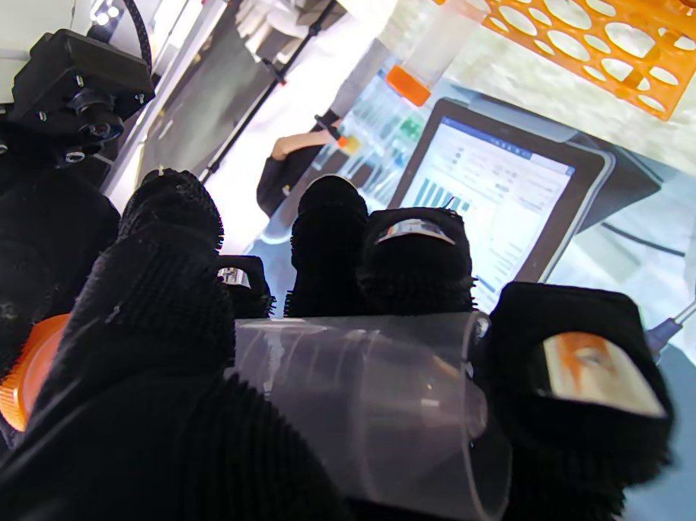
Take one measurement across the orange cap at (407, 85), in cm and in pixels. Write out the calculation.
True size ≈ 3.2 cm
Opposite edges: (389, 71), (425, 100)
Size in the image = sqrt((425 - 389)^2 + (100 - 71)^2) = 46 px
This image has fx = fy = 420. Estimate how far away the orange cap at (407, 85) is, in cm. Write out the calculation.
Depth = focal length * true size / size in the image = 420 * 3.2 / 46 = 29.2 cm
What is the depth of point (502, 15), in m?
0.270
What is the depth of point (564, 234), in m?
0.649
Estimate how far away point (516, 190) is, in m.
0.735
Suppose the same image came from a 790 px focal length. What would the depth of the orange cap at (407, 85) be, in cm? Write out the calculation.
Depth = focal length * true size / size in the image = 790 * 3.2 / 46 = 55.0 cm
